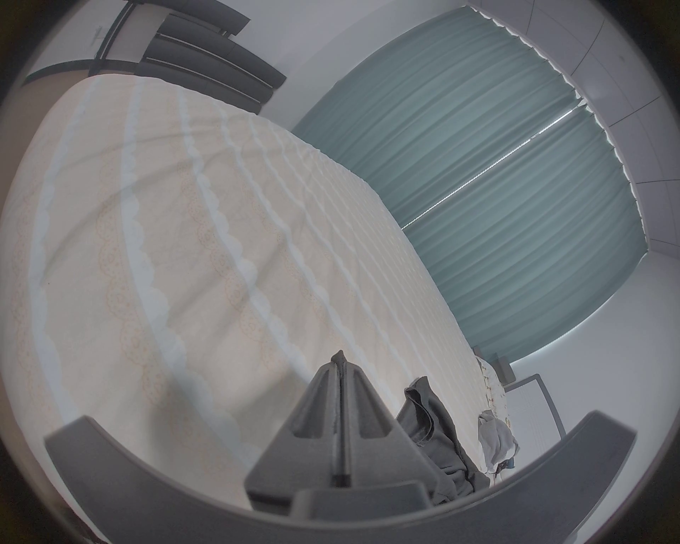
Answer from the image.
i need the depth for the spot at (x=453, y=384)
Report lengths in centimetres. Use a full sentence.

The z-distance from the camera to the spot at (x=453, y=384) is 43.2 centimetres.

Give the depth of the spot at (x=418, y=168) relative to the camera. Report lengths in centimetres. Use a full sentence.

The distance between the lens and the spot at (x=418, y=168) is 135.3 centimetres.

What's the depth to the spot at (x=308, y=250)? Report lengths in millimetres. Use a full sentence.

Relative to the camera, the spot at (x=308, y=250) sits at a depth of 238 millimetres.

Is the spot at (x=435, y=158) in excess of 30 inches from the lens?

yes

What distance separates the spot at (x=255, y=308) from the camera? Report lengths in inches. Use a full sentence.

The camera sees the spot at (x=255, y=308) at a depth of 5.5 inches.

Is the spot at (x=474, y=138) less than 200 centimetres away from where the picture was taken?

yes

